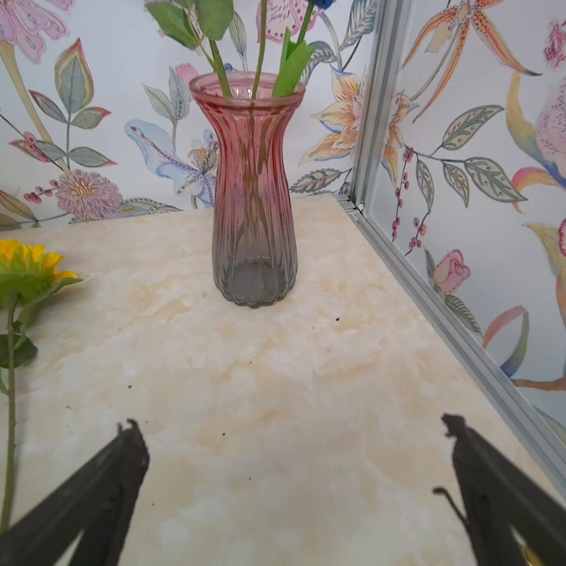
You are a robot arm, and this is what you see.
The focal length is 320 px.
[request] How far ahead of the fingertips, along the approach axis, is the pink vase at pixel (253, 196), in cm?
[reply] 23.9 cm
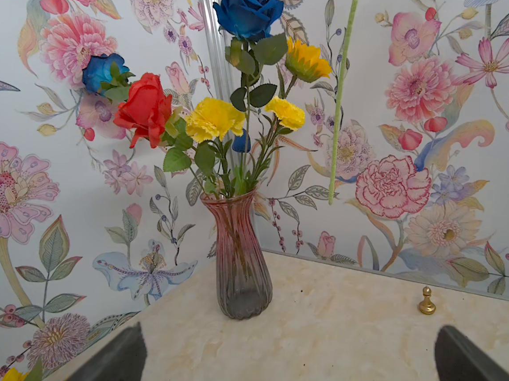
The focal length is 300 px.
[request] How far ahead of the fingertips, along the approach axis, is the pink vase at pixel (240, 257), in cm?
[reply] 34.0 cm
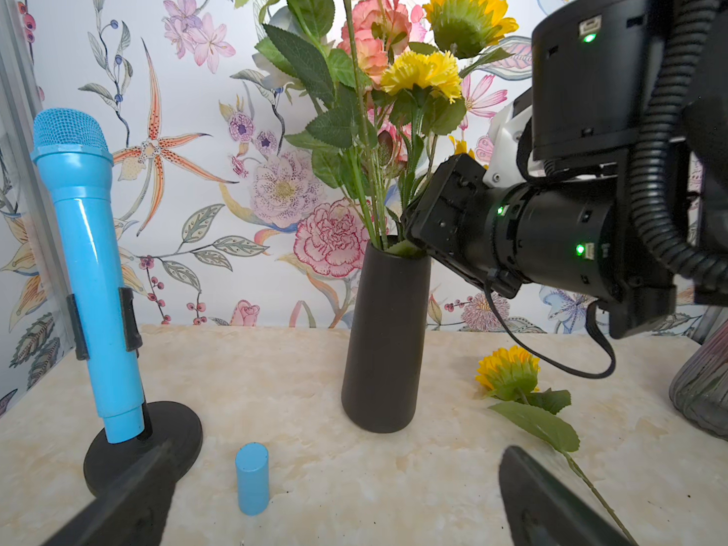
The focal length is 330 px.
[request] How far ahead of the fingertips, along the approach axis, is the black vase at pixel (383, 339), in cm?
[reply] 22.7 cm
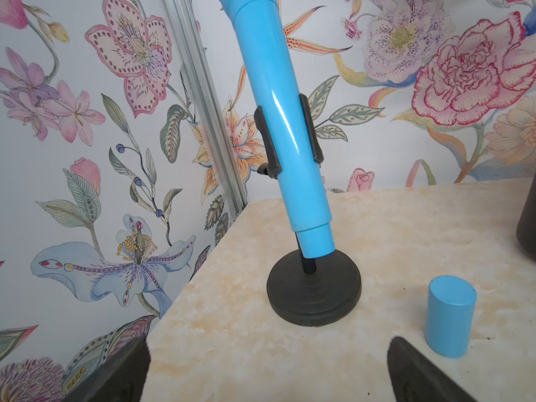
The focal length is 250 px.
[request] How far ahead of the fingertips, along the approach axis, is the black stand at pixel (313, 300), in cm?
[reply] 12.9 cm
